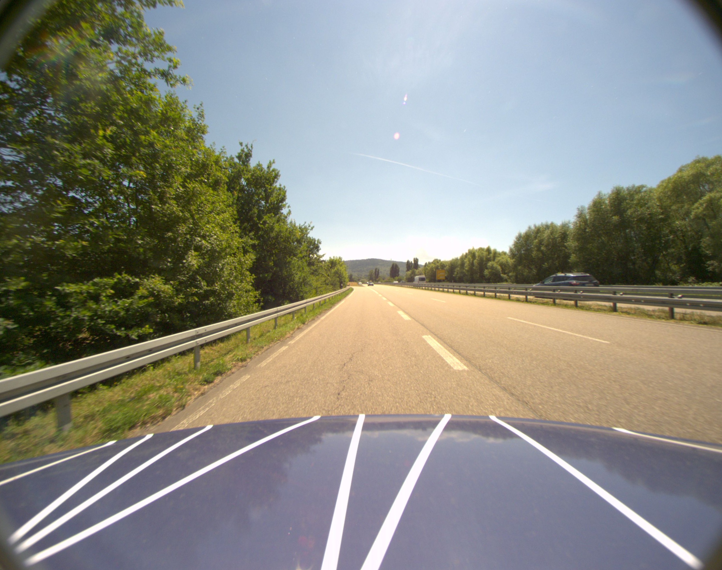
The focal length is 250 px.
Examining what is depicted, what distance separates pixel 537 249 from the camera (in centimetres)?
4191

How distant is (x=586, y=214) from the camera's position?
3162cm

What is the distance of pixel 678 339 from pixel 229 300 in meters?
12.3

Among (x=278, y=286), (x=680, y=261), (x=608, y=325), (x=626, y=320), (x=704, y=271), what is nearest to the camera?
(x=608, y=325)

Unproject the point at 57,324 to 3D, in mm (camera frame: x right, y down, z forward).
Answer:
(-5087, 658, 4254)

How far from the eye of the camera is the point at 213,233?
24.3 feet

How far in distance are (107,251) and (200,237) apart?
104 inches

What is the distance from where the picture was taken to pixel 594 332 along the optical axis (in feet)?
24.4

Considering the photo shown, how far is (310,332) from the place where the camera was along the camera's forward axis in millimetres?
8784

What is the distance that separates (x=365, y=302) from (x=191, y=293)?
1415 centimetres

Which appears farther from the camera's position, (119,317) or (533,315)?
(533,315)

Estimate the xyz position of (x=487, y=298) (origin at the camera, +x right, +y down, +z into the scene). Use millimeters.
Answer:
(10653, 1132, 21349)

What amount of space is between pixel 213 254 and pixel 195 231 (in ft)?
2.57

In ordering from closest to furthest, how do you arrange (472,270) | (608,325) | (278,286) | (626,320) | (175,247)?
(175,247)
(608,325)
(626,320)
(278,286)
(472,270)

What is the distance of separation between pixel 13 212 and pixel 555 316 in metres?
16.0

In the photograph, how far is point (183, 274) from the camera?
6.49 meters

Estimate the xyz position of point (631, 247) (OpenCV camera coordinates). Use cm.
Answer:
(2942, -411, 2758)

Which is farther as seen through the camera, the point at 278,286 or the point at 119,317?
the point at 278,286

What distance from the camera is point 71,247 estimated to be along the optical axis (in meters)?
4.38

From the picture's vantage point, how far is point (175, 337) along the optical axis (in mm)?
7422

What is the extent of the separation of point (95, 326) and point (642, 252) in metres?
43.5

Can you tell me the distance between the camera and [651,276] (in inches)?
1112

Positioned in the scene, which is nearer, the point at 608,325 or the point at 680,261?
the point at 608,325
